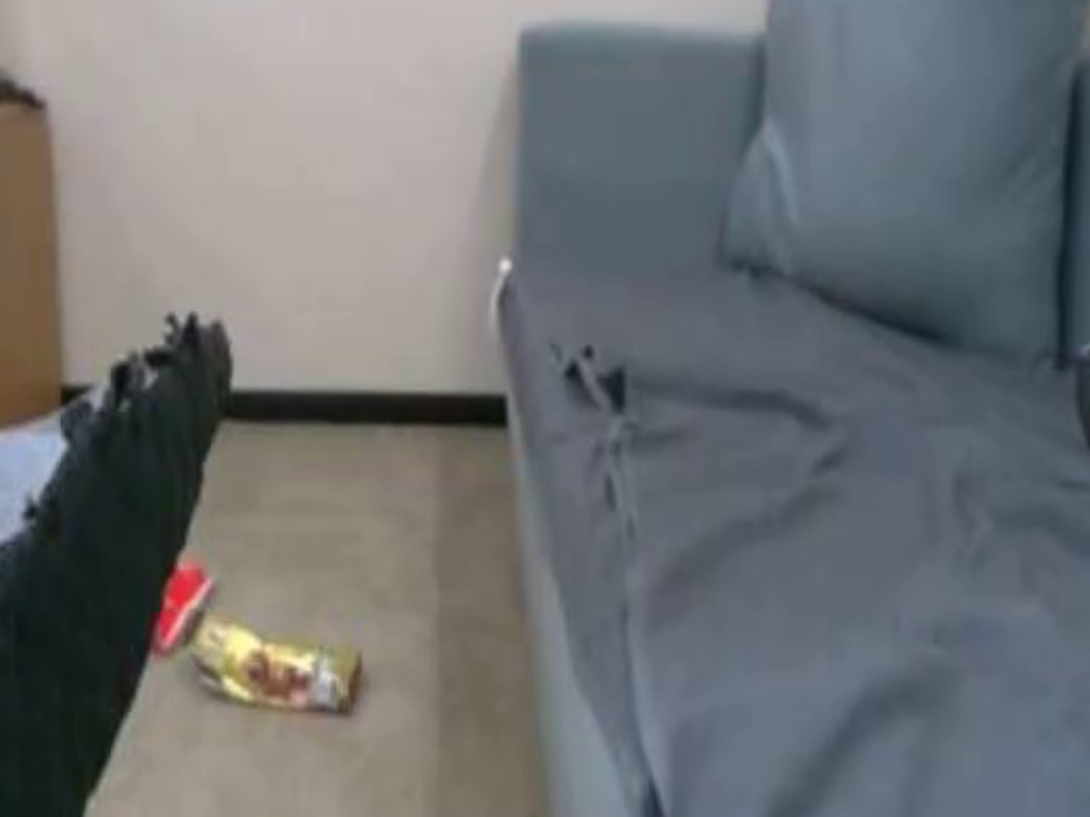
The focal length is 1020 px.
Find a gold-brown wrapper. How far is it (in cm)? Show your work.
Position in the image: (259, 671)
Edge pixels: (191, 651), (356, 691)
Span in the image = √((356 - 191)² + (691 - 651)²) = 170 px
Physical span ≈ 19.8 cm
Distance from the camera = focal length · physical span / span in the image = 1020 · 19.8 / 170 = 118.8 cm
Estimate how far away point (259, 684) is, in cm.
119.0
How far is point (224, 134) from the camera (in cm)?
185.0
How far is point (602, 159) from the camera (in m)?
1.770
